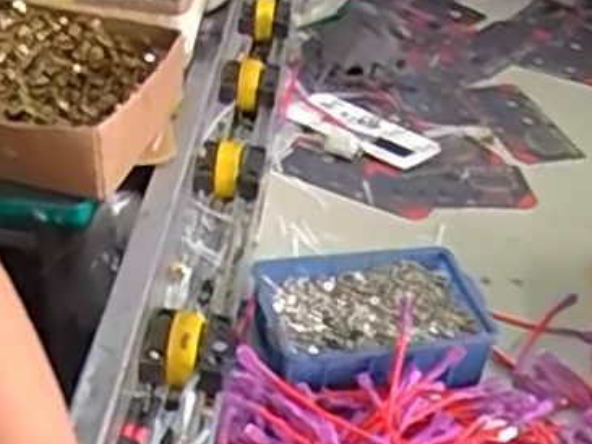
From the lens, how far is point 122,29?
30.27 inches

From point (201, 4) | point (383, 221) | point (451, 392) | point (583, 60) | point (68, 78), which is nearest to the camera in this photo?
point (451, 392)

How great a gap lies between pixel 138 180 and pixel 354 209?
0.210m

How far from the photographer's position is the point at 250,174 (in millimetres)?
777

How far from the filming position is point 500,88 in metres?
1.049

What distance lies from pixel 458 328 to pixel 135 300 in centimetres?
21.4

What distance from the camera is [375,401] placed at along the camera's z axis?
59.6cm

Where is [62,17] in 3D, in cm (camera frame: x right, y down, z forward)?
(-18.3, -16.1, 77.0)

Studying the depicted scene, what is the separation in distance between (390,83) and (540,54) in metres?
0.211

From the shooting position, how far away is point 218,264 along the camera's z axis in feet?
2.281

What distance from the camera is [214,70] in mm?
877

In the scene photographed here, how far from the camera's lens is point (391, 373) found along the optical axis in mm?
620

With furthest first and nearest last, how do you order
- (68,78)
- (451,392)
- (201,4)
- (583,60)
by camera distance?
1. (583,60)
2. (201,4)
3. (68,78)
4. (451,392)

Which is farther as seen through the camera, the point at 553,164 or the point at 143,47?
the point at 553,164

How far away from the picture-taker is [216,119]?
0.871 metres

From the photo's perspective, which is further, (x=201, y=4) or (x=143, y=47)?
(x=201, y=4)

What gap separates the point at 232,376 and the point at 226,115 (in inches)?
13.71

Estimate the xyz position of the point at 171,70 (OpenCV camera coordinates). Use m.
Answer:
(-0.095, -0.116, 0.753)

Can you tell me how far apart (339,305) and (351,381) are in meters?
0.074

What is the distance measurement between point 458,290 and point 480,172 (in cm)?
24.4

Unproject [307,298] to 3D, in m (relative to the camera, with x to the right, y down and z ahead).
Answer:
(0.008, 0.052, 0.670)

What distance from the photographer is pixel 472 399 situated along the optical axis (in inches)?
24.97
